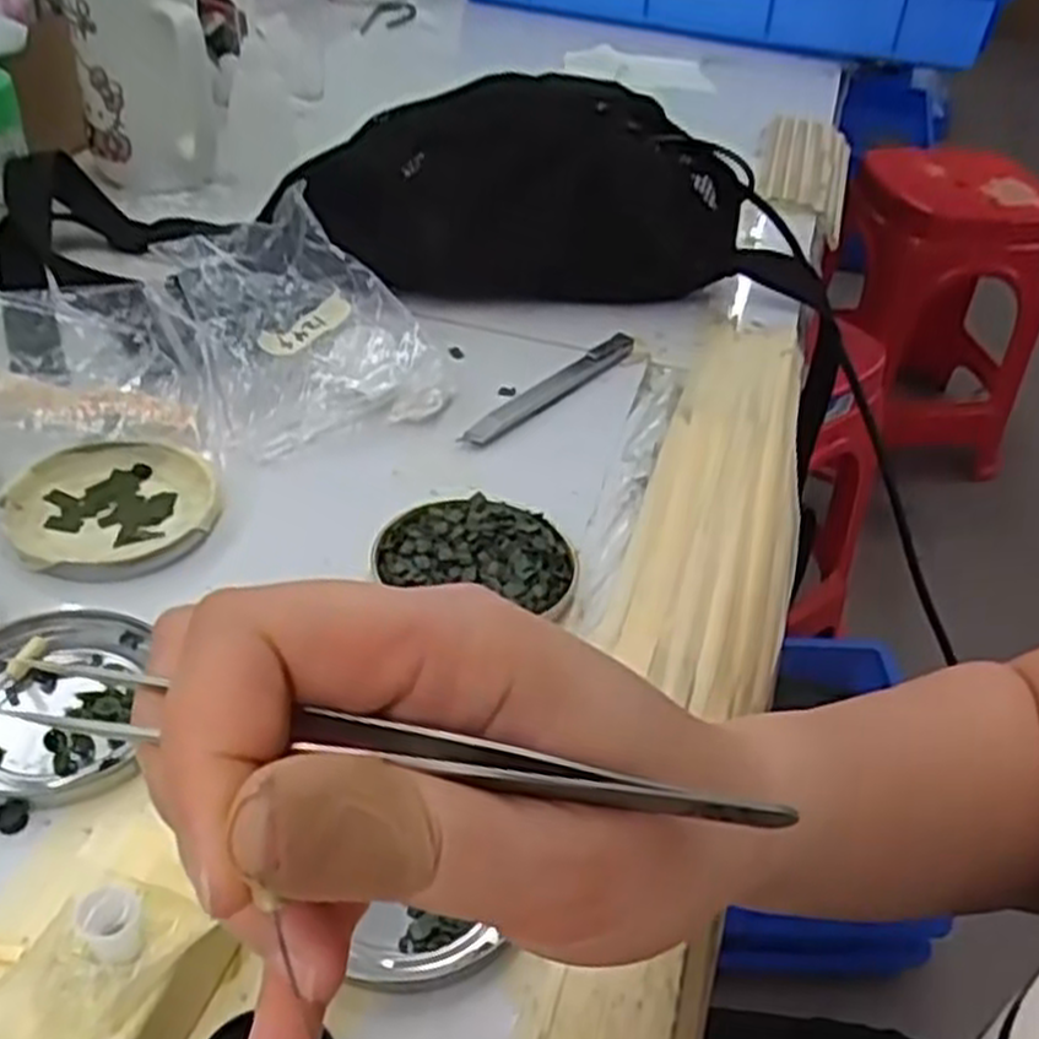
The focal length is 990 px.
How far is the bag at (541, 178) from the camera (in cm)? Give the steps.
Endpoints: (269, 196), (759, 203)
Real size ≈ 27.5 cm
Size in pixels = √((759 - 269)² + (203 - 196)²) = 490 px
Distance from the camera = focal length × real size / size in pixels = 990 × 27.5 / 490 = 55.6 cm
